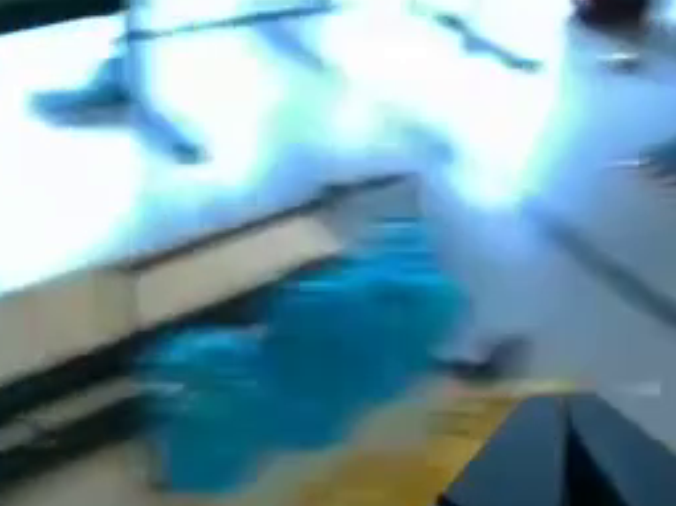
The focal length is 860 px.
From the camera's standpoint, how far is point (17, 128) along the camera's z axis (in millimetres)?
2468

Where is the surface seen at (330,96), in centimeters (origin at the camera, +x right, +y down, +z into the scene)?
(-1.3, -49.8, 281.8)

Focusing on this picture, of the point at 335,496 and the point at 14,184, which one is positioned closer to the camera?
the point at 335,496

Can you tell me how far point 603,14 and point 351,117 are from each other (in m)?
1.387

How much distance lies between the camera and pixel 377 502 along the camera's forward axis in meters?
0.407

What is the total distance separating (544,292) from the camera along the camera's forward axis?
2.141 m

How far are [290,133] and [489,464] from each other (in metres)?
2.565

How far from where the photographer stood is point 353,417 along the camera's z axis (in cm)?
57.6

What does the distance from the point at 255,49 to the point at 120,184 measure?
0.929 metres

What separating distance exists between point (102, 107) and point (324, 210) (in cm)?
191.0

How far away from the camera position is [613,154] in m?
2.716

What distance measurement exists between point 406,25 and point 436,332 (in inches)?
114.72

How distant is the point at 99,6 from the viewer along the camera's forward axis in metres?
0.913

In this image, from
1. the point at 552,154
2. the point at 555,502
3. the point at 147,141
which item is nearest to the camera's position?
the point at 555,502

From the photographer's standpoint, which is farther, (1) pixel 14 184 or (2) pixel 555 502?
(1) pixel 14 184

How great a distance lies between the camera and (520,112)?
2.853 m

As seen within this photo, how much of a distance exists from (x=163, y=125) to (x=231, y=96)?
28.2cm

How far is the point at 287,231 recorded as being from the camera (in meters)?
0.799

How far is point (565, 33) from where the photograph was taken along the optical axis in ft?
11.244

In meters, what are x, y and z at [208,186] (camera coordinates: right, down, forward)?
(-0.325, -0.171, 2.342)

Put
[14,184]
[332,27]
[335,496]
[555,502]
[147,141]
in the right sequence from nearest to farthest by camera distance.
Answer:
[555,502], [335,496], [14,184], [147,141], [332,27]

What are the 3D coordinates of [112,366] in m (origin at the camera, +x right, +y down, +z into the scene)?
(-0.156, 0.082, 0.646)

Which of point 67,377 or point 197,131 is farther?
point 197,131
